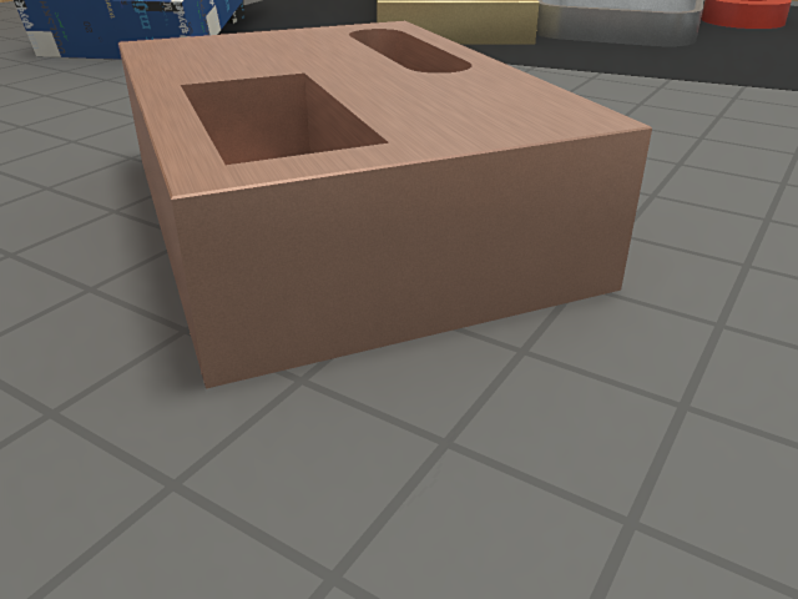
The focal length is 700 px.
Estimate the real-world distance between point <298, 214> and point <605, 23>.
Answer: ~45 centimeters
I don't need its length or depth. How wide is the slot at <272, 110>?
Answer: ~4 centimeters
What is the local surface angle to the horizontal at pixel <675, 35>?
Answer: ~90 deg
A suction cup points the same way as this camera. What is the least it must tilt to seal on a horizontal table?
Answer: ~59 deg
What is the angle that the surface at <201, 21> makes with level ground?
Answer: ~90 deg
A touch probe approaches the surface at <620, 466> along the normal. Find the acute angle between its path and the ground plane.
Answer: ~90 deg
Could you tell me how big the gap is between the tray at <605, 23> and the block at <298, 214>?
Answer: ~26 centimeters
